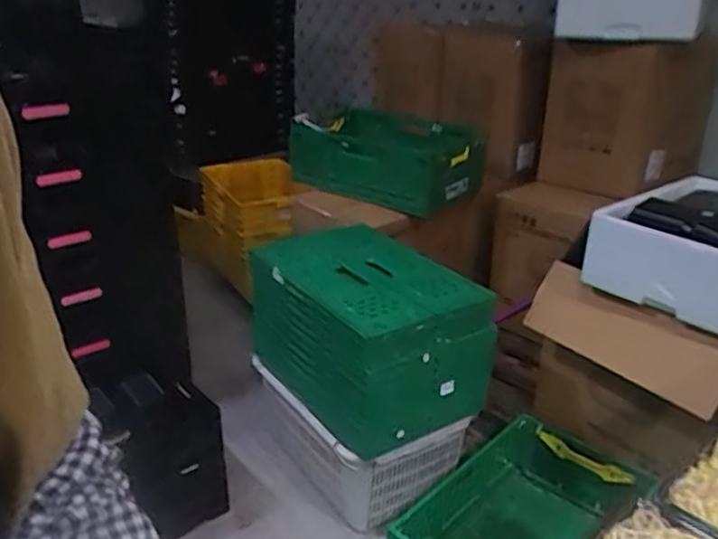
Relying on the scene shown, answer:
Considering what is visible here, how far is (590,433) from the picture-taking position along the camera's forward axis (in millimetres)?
1751

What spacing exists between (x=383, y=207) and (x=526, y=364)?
0.739 meters

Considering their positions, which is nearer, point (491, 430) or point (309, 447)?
point (309, 447)

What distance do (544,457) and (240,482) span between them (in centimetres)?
89.8

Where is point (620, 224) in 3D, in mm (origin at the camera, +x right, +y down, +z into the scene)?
(581, -99, 1451)

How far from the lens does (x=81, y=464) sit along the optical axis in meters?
0.341

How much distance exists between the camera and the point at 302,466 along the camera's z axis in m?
1.909

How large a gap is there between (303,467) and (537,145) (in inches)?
57.35

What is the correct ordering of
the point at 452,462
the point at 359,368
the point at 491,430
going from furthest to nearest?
1. the point at 491,430
2. the point at 452,462
3. the point at 359,368

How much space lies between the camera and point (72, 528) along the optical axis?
0.319 m

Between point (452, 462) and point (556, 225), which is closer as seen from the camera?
point (452, 462)

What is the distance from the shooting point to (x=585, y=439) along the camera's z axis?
5.765 feet

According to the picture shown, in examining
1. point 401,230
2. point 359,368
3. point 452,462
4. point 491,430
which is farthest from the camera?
point 401,230

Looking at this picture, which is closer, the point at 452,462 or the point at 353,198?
the point at 452,462

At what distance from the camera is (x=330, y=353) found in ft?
5.259

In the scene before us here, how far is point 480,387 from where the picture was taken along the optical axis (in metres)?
1.662

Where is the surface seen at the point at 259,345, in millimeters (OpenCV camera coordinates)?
(-298, 226, 1957)

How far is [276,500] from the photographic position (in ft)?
6.140

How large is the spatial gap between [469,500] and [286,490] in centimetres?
52.2

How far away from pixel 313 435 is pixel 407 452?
27.0 centimetres

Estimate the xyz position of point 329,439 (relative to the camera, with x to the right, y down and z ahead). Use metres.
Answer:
(-0.077, 0.437, 1.682)

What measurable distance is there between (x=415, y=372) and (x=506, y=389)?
31.02 inches

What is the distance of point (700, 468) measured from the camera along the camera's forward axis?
27.10 inches
